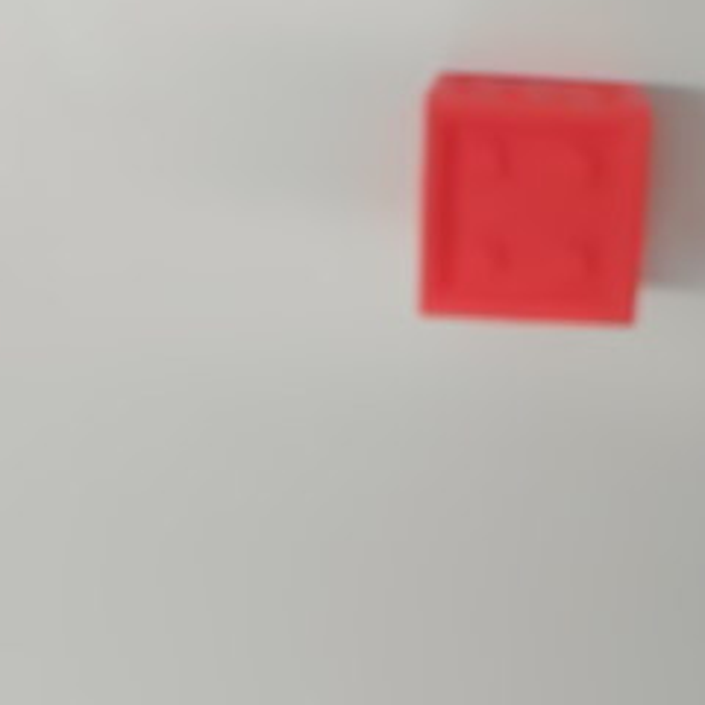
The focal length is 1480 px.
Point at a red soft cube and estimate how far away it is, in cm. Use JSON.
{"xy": [533, 163], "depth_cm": 35.1}
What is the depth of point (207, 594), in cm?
43.6
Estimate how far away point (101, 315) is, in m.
0.413
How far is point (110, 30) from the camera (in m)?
0.391
